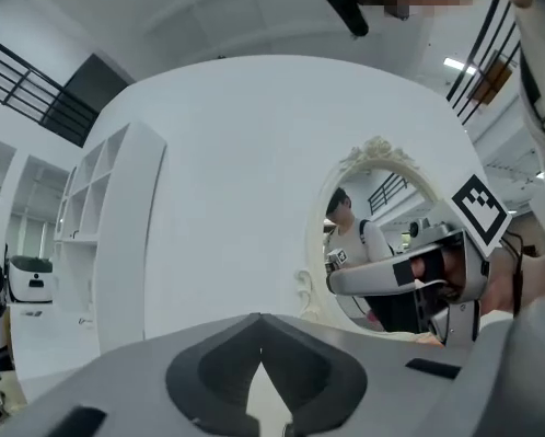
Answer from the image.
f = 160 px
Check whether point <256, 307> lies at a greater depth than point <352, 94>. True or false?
False
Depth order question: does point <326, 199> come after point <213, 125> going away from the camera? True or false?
False
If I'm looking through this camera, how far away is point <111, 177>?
Roughly 0.537 metres from the viewpoint.
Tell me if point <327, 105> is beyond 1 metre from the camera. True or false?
False
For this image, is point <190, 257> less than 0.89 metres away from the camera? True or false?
True
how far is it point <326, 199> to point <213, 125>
It's about 0.729 metres.
